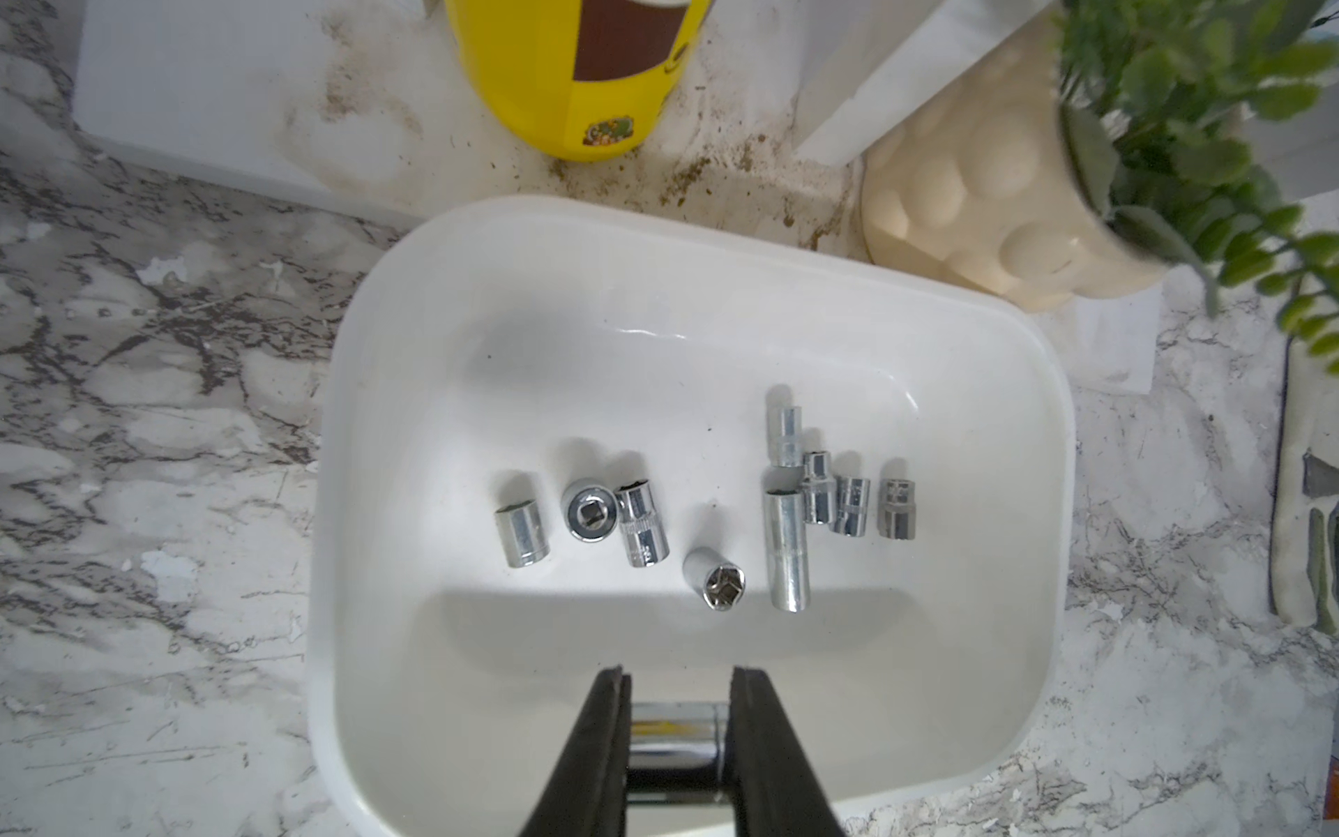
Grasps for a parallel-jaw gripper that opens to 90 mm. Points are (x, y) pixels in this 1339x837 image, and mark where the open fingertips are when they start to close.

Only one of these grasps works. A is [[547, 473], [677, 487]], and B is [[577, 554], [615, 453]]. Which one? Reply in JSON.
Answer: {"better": "B", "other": "slips"}

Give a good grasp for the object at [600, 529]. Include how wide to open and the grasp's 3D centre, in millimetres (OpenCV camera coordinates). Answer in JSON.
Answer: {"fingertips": [[543, 521], [674, 527]], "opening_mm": 52, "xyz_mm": [-25, 36, 186]}

